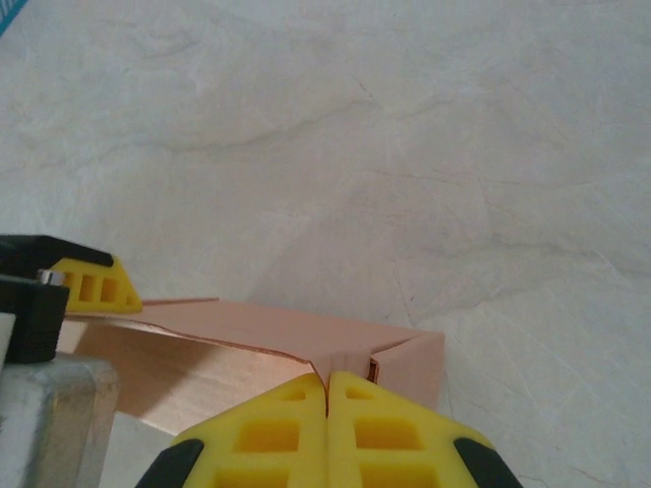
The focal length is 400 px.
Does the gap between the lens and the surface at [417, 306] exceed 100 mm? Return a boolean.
true
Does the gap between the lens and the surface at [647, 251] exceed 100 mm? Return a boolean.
true
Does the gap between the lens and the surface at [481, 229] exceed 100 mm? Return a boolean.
true
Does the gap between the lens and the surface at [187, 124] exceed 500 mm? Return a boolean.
false
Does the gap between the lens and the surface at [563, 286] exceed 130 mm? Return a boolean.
true
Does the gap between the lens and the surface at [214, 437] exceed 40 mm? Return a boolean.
true
